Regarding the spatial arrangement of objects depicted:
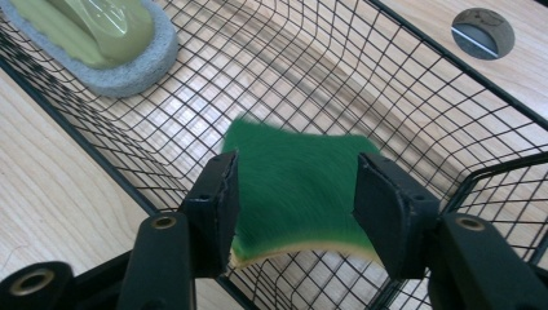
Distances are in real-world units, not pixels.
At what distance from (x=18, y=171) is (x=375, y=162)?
0.769 ft

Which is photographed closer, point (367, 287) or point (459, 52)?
point (367, 287)

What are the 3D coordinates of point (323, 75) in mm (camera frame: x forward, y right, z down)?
(214, 39, -61)

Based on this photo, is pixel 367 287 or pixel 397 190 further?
pixel 367 287

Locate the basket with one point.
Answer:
(414,44)

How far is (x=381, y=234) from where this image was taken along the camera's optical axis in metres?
0.08

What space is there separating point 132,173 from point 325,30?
180 mm

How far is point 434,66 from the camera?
0.704 ft

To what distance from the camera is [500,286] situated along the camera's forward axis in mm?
48

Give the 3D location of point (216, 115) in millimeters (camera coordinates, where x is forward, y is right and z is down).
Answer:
(205, -41, -29)

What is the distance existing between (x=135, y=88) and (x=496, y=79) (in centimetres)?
27.0

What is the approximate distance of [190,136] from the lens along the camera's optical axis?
20.1cm

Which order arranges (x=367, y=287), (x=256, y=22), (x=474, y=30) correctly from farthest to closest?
(x=474, y=30) > (x=256, y=22) > (x=367, y=287)

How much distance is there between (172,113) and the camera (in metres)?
0.20

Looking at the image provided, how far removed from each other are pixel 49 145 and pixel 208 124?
114 millimetres

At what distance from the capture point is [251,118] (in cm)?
20.4

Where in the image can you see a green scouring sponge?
(294, 160)

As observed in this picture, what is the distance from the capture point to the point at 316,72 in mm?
215

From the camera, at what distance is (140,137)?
0.646 ft
